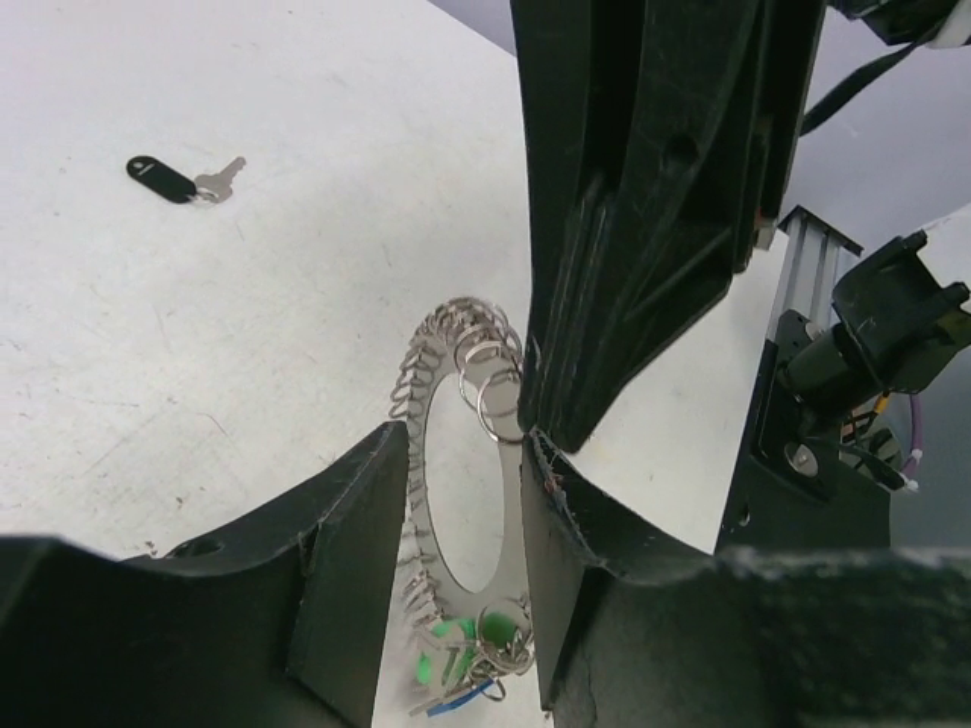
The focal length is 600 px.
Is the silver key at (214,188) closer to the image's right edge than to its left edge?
no

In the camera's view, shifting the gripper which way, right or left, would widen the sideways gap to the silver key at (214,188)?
right

